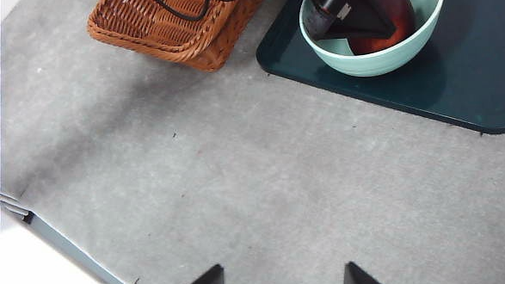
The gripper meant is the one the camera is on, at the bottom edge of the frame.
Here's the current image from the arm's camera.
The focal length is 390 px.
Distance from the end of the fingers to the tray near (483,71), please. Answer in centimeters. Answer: 28.9 cm.
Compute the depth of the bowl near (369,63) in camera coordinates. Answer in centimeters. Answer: 31.3 cm.
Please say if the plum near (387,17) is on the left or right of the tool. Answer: Right.
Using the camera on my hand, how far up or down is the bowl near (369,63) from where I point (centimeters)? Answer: Up: 4.9 cm.
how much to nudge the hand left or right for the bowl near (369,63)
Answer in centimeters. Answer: Right: 7.0 cm.
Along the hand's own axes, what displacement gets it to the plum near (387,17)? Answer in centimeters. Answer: Right: 8.5 cm, then up: 8.3 cm, then forward: 23.9 cm.
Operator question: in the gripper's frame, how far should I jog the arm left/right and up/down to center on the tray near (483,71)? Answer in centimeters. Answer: Right: 16.7 cm, then up: 4.1 cm.
